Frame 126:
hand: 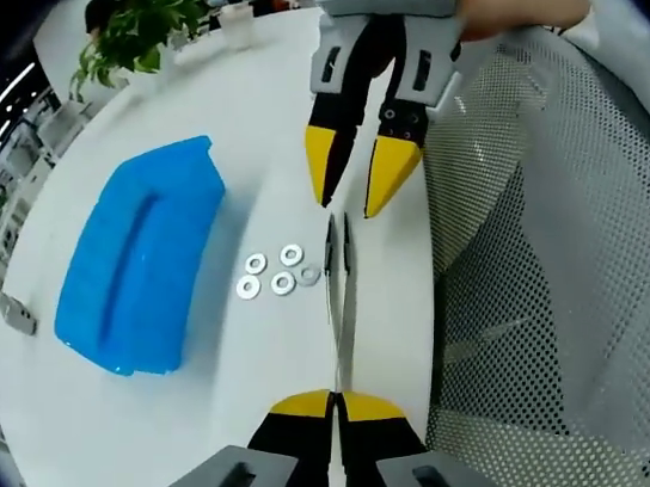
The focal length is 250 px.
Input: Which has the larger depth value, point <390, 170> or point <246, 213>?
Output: point <246, 213>
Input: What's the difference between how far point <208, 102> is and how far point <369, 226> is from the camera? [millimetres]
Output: 147 millimeters
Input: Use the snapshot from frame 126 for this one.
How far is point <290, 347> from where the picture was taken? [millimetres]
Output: 134 millimeters
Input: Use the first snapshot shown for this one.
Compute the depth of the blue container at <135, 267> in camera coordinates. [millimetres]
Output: 173 millimeters
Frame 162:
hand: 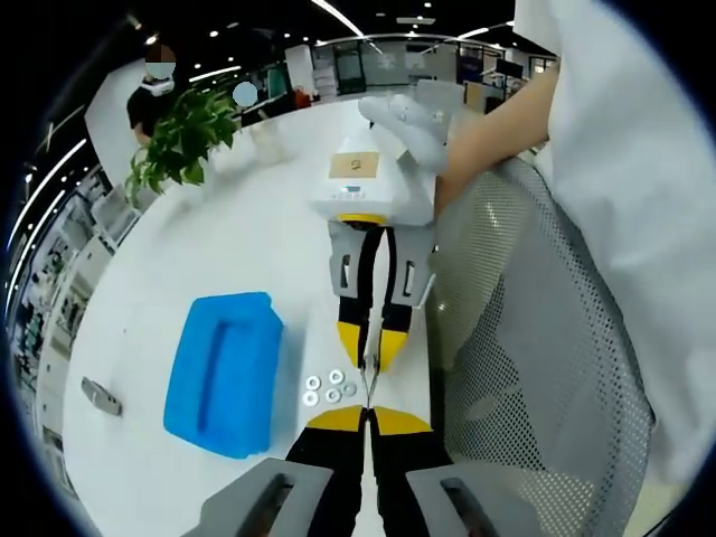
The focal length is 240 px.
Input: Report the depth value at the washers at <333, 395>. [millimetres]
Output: 214 millimeters
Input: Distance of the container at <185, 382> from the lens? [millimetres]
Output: 191 millimeters
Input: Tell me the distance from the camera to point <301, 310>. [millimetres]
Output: 275 millimeters
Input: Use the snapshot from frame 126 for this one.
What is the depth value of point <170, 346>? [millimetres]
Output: 125 millimeters
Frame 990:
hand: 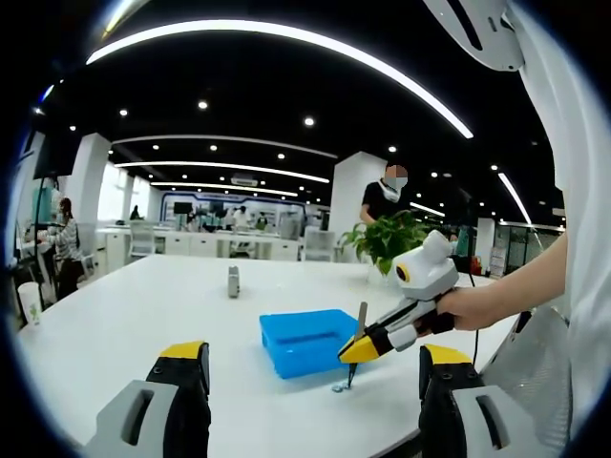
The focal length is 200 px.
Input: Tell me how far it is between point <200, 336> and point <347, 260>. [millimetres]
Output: 2790 millimeters
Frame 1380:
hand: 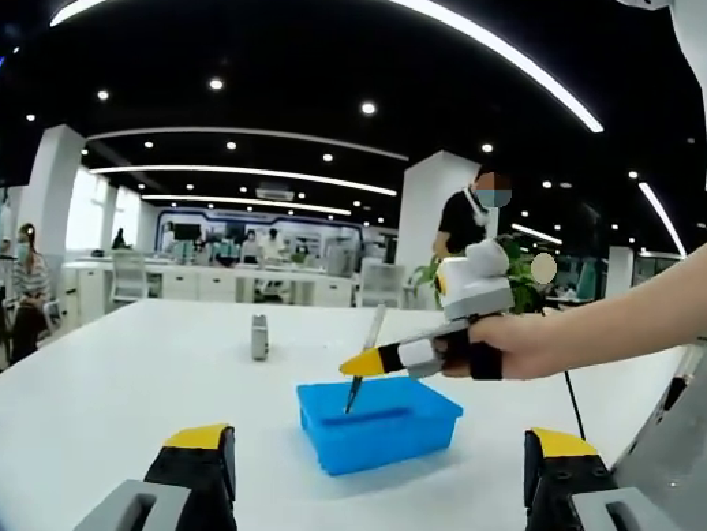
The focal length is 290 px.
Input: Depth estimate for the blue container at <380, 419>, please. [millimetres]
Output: 338 millimeters
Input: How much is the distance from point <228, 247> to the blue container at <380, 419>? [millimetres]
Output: 5584 millimeters
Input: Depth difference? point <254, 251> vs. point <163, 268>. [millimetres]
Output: 2745 millimeters
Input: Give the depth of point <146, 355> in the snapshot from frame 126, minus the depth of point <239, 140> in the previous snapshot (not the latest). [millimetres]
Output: -3254 millimeters
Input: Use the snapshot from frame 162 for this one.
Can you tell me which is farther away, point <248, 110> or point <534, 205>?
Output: point <248, 110>
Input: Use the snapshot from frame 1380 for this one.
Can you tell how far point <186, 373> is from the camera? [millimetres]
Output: 406 millimeters
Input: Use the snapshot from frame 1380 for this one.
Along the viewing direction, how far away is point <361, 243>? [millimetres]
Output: 5354 millimeters
